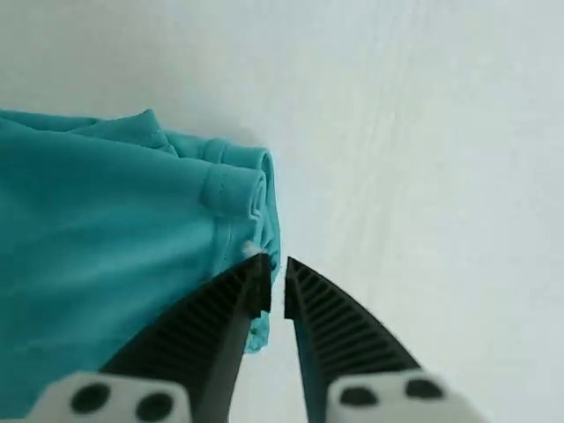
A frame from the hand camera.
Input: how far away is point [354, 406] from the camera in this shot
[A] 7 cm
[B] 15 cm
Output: [A]
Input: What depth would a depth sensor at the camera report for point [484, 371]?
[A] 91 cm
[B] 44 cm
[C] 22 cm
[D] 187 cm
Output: [C]
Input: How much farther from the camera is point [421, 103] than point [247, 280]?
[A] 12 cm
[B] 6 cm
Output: [B]
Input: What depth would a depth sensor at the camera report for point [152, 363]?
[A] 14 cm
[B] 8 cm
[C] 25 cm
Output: [B]
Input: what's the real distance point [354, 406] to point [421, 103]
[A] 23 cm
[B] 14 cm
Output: [B]
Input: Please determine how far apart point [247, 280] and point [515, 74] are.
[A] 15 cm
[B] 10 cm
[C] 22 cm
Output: [A]
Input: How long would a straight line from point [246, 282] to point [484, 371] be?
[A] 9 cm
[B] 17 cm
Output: [B]
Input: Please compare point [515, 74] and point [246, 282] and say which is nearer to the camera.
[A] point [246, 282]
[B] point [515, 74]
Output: [A]
